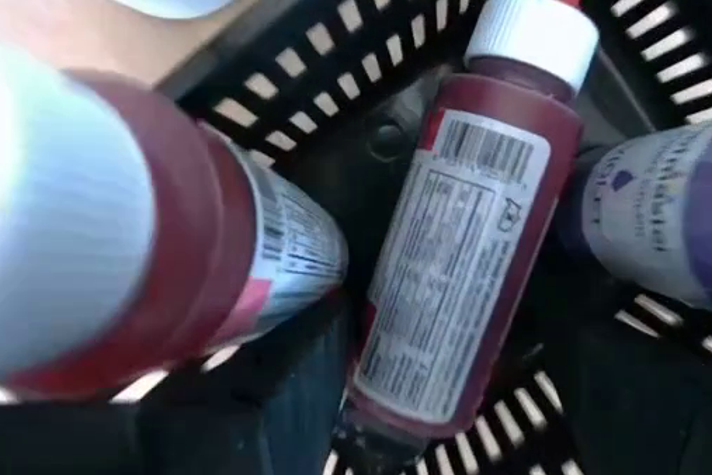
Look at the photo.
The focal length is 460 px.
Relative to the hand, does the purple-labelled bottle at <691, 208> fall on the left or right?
right
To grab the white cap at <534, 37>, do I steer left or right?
right
